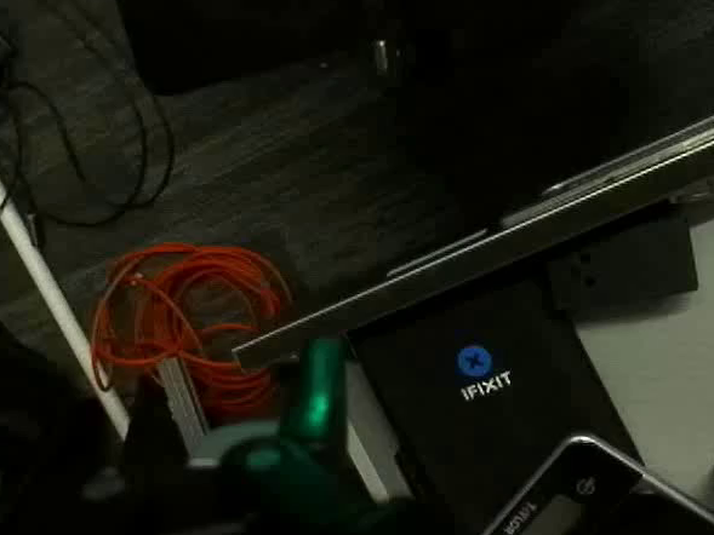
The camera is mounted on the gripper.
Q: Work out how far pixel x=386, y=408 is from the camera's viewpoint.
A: 597 mm
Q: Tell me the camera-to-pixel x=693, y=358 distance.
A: 553 mm
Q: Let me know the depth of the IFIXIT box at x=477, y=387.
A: 569 mm
